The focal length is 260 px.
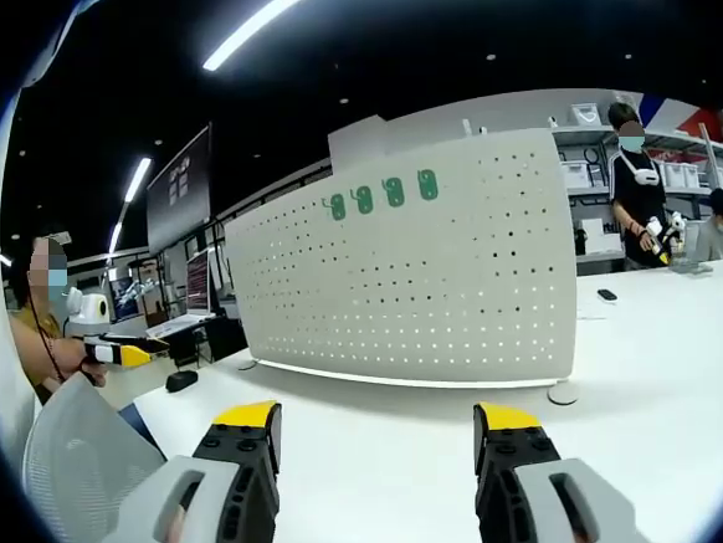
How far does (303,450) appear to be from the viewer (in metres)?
0.282

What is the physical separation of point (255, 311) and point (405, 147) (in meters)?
2.820

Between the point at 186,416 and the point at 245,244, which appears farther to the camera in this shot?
the point at 245,244

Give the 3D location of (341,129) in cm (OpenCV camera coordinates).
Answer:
(-27.4, -180.1, 299.1)

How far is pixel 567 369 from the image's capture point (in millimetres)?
281

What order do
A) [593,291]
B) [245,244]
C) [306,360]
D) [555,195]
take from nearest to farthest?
[555,195] < [306,360] < [245,244] < [593,291]

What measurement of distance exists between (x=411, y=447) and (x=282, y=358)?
0.399 metres

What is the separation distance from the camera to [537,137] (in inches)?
10.35

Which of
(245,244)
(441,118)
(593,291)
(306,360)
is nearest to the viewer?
(306,360)

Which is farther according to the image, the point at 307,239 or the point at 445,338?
the point at 307,239

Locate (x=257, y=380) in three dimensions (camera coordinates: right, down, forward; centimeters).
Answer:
(-23.7, 24.4, 52.4)

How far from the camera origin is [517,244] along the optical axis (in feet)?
0.999

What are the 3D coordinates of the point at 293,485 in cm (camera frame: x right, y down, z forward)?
(-8.0, 24.0, 21.7)

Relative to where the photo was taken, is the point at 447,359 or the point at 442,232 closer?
the point at 442,232

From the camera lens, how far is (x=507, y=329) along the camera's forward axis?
1.067 ft

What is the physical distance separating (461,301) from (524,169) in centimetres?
20.8

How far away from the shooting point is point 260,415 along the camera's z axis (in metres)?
0.086

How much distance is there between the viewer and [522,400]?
11.37 inches

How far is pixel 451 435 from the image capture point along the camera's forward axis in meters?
0.266

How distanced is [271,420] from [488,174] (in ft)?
1.172

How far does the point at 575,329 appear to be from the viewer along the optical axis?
27.2 cm

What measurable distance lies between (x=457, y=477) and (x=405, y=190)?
376 mm

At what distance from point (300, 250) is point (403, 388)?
313 mm
